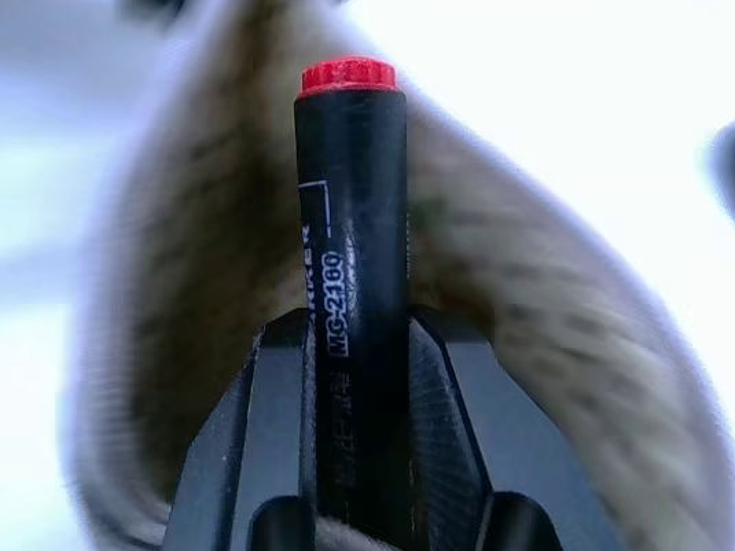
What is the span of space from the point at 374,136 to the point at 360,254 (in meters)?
0.020

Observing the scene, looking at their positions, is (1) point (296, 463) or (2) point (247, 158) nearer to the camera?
(1) point (296, 463)

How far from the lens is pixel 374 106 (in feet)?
0.292

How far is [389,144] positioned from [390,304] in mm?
26

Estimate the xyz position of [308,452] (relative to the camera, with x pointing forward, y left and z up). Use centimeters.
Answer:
(6.2, 0.7, -2.0)

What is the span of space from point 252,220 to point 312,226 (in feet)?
0.111

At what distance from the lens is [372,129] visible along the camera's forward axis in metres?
0.089

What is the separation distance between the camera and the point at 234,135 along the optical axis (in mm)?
107

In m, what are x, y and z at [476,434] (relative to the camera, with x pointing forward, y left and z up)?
(0.062, -0.012, -0.018)

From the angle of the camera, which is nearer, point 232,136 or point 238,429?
point 238,429

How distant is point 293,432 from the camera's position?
0.203 feet

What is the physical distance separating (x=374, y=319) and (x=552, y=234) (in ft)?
0.128

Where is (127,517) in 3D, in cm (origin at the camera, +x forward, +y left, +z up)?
(7.3, 3.4, -3.4)

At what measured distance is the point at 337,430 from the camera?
0.092 meters

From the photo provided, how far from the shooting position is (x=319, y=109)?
9.0cm

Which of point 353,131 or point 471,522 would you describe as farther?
point 353,131

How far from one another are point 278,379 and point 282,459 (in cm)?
1.2

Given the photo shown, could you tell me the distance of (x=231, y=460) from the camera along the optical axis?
59mm

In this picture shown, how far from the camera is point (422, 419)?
0.084 meters

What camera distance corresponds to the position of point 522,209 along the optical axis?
0.348 feet

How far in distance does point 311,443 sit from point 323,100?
55 mm
